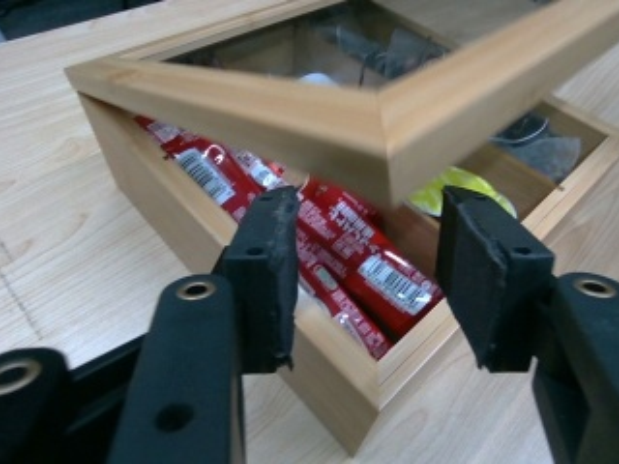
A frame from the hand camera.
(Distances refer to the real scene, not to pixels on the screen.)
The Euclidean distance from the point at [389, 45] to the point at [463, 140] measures 226mm.
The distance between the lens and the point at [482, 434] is 200mm.
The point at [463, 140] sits 96mm from the camera.
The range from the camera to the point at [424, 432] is 200mm.
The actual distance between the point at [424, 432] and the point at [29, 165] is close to 306mm.
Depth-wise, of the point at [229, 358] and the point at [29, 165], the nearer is the point at [229, 358].
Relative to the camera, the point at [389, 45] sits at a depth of 292mm.
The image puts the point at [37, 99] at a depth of 352mm.
